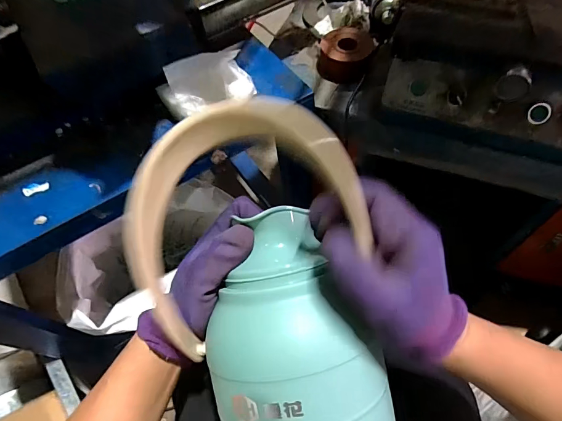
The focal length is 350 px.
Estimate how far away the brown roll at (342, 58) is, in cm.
66.6
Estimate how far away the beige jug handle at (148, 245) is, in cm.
23.1
